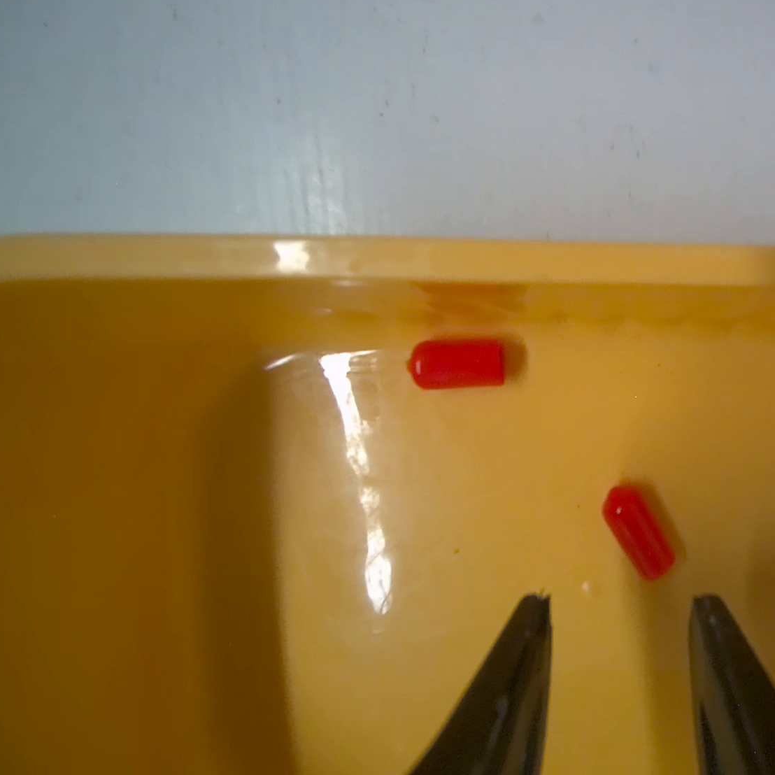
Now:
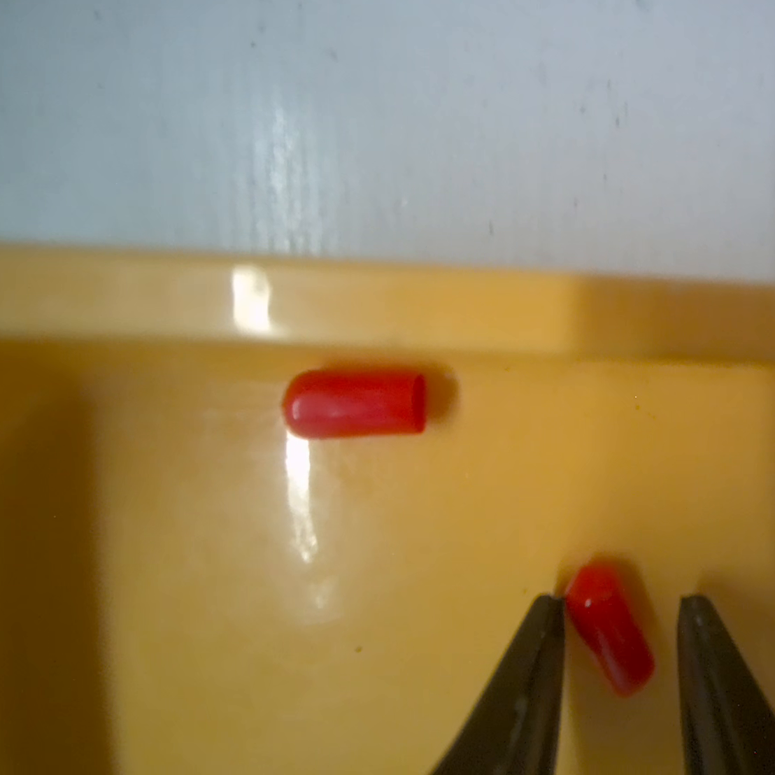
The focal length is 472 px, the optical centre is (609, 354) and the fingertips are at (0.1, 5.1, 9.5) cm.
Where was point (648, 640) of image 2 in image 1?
[669, 543]
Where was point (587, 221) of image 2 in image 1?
[617, 227]
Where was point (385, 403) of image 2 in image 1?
[476, 362]
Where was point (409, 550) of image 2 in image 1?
[492, 477]
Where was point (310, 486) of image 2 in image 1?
[421, 428]
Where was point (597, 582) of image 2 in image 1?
[625, 496]
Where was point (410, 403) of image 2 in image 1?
[494, 362]
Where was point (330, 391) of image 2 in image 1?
[439, 354]
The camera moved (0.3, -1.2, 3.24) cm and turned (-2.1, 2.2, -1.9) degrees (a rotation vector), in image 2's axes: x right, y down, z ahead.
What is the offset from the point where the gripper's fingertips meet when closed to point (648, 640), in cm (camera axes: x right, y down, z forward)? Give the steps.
Same point in image 1: (669, 543)
Lens distortion: small
Without the rotation = (669, 543) rotated by (2.1, -2.2, 1.9) degrees = (644, 524)
Shift in y = 524 - 640 = -116 px
Pixels from centre = 524 - 354 = 170 px
Depth = (focal length * move down - pixels from centre * move ahead) / shift = (472 * (-1.2) - 170 * 3.24) / (-116) = (-566.4 - 550.8) / (-116) = -1117.2 / (-116) = 9.6 cm
Right of the camera ~ 0.8 cm
Down from the camera ~ 5.5 cm
Offset = (right, down, depth) - fingertips = (0.8, 5.5, 9.6) - (0.1, 5.1, 9.5) = (0.7, 0.4, 0.1) cm
Between the fingers? yes
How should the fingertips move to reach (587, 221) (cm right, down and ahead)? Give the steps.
Same point in image 1: (617, 227)
Lens distortion: small
Without the rotation = (617, 227) rotated by (2.1, -2.2, 1.9) degrees = (603, 208)
Shift in x = 603 - 587 = 16 px
Pixels from centre = 603 - 609 = -6 px
Depth = (focal length * move right - pixels from centre * move ahead) / shift = (472 * 0.3 - (-6) * 3.24) / 16 = (141.6 - (-19.44)) / 16 = 161.04 / 16 = 10.1 cm
Right of the camera = (x - centre x) * depth / focal length = (587 - 609) * 10.1 / 472 = -0.5 cm
Down from the camera = (y - centre y) * depth / focal length = (221 - 354) * 10.1 / 472 = -2.8 cm
Offset = (right, down, depth) - fingertips = (-0.5, -2.8, 10.1) - (0.1, 5.1, 9.5) = (-0.6, -7.9, 0.6) cm
Between the fingers? no
